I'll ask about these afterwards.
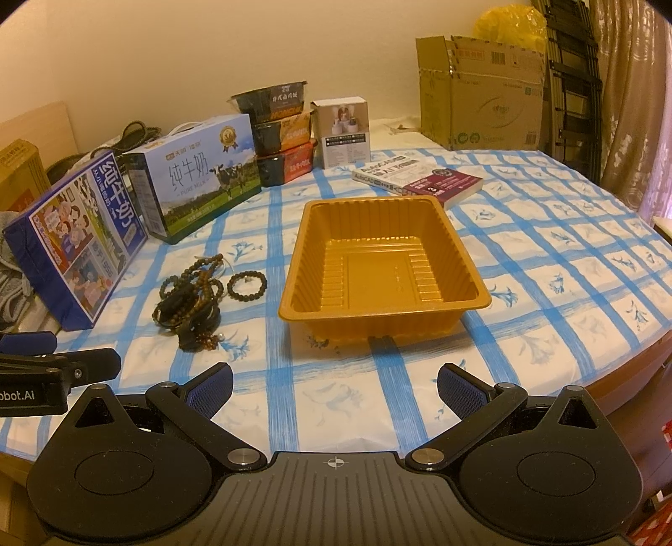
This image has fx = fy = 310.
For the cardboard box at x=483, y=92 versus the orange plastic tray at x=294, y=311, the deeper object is the cardboard box.
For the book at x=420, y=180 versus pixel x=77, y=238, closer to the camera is pixel x=77, y=238.
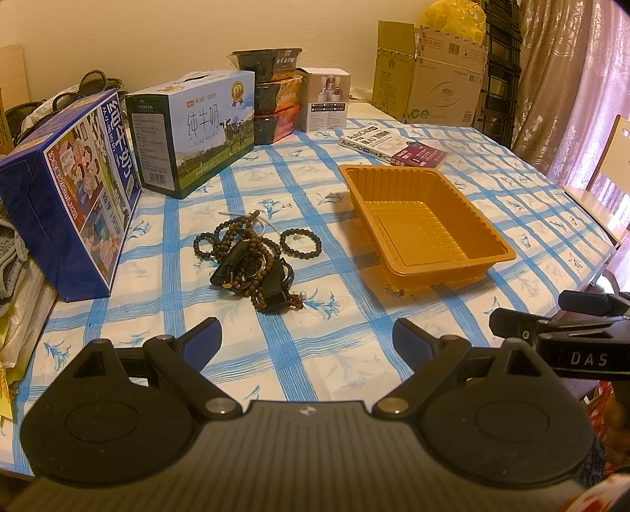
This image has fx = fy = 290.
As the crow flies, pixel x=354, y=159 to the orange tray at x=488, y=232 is 0.377 m.
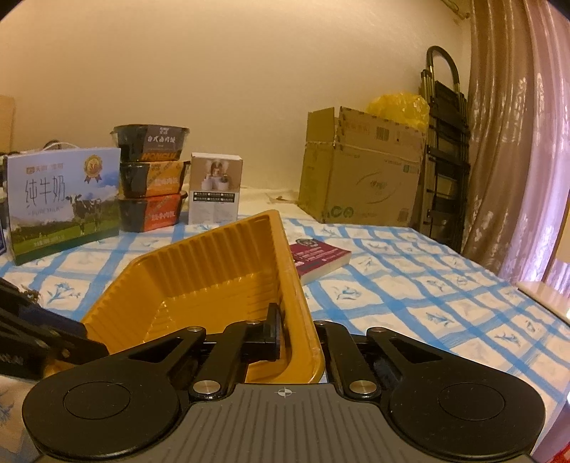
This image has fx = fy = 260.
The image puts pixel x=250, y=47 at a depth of 1.014 m.
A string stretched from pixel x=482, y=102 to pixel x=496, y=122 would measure 0.222 m.
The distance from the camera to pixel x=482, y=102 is 1.243 m.
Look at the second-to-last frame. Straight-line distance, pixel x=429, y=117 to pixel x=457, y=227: 0.749 m.
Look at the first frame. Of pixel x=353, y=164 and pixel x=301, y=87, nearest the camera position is pixel x=301, y=87.
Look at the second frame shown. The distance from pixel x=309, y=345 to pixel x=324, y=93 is 0.690 m.
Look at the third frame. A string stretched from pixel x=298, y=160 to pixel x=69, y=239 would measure 1.084 m.
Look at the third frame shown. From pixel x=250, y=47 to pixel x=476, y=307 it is 1.349 m.
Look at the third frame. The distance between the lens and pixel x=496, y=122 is 1.151 m.
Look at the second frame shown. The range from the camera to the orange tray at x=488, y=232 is 0.388 m.
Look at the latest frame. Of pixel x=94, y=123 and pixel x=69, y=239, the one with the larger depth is pixel x=94, y=123.
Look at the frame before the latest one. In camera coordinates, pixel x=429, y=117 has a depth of 0.988 m.
